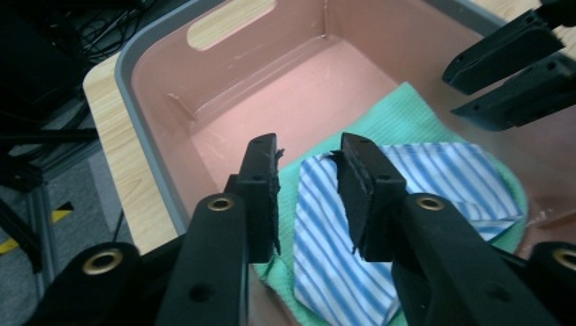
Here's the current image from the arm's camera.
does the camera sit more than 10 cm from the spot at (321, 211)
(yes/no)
Yes.

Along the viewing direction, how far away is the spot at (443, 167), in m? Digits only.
0.186

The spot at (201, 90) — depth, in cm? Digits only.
26.6

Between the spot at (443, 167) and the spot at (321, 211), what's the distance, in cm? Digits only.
8.3

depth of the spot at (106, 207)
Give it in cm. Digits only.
108.4

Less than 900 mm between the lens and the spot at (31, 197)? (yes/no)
No.

